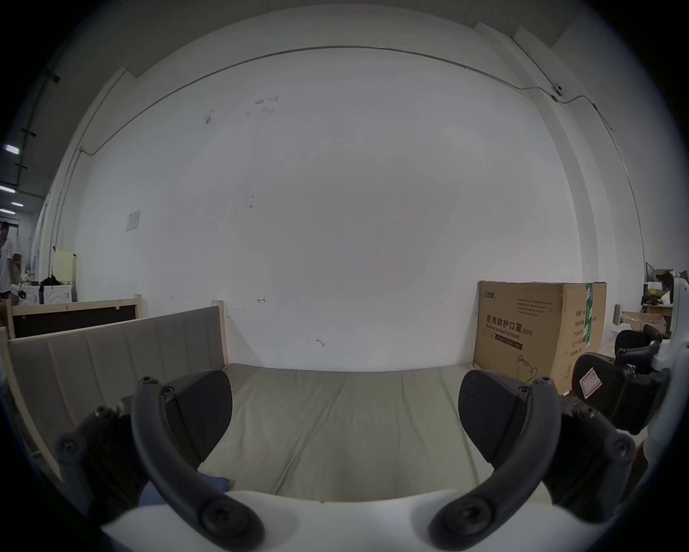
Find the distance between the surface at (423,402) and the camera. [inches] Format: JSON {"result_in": 27.2}
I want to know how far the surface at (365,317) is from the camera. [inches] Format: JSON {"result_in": 41.6}
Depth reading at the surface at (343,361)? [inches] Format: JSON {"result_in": 41.6}
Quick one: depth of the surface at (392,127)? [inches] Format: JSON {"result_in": 41.7}
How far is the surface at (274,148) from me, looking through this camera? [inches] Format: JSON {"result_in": 42.4}
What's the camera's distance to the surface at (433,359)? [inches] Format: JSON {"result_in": 41.2}
